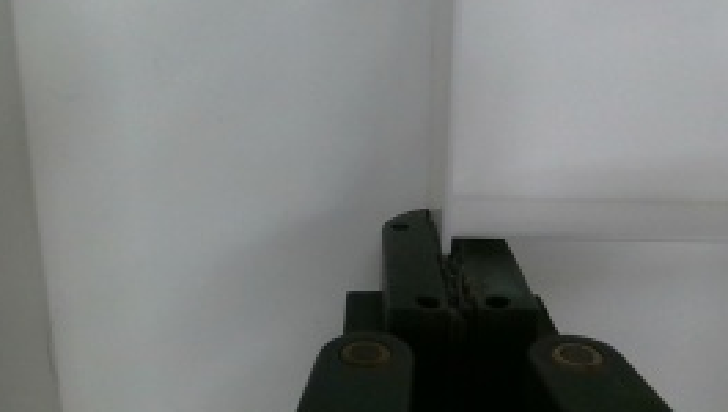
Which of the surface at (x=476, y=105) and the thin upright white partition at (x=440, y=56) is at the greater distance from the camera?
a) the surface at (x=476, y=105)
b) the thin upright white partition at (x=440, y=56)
a
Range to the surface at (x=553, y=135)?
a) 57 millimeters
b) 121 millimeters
b
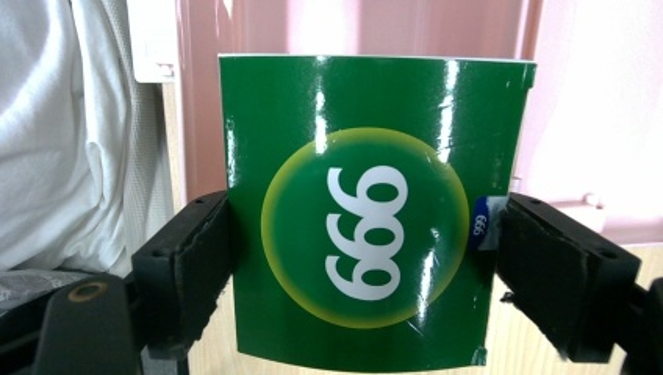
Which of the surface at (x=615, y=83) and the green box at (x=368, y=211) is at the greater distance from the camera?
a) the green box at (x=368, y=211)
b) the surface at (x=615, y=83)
b
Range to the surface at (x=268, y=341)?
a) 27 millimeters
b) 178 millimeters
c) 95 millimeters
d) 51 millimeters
c
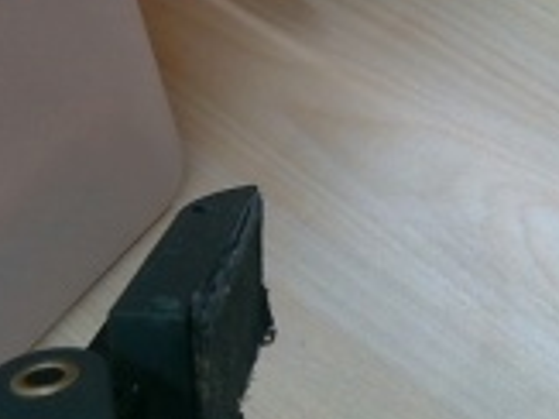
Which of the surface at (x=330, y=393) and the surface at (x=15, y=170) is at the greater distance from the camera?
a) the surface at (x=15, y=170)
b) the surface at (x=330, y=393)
b
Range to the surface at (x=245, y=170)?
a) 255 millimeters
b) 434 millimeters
a
